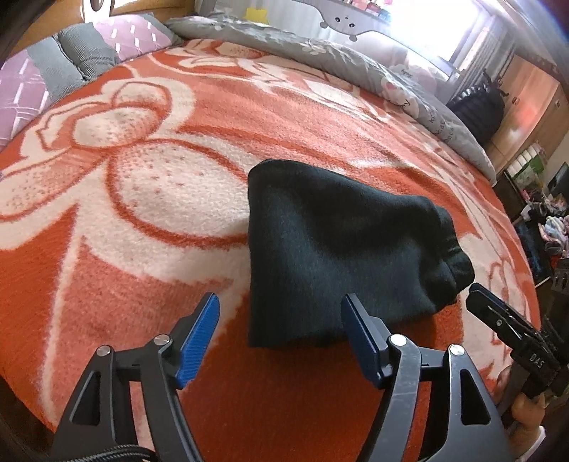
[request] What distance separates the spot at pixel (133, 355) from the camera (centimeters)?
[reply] 6.4
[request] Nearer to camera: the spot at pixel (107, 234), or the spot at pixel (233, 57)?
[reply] spot at pixel (107, 234)
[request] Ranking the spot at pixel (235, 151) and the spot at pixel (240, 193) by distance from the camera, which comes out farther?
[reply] spot at pixel (235, 151)
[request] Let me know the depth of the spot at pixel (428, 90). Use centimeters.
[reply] 115.6
